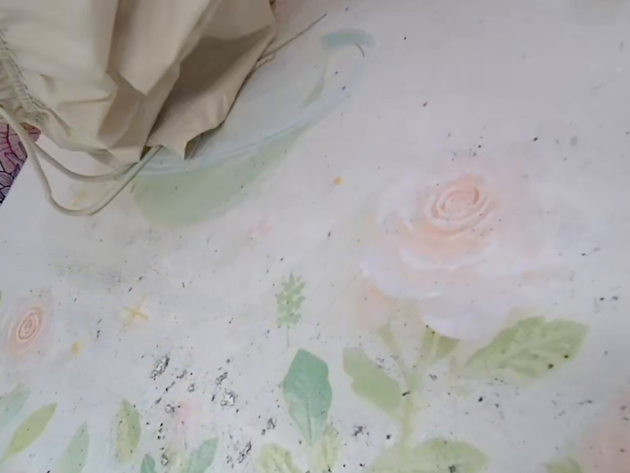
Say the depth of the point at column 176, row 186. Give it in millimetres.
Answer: about 466 mm
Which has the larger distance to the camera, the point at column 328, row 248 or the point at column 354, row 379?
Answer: the point at column 328, row 248
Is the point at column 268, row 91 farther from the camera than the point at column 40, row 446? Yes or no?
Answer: yes
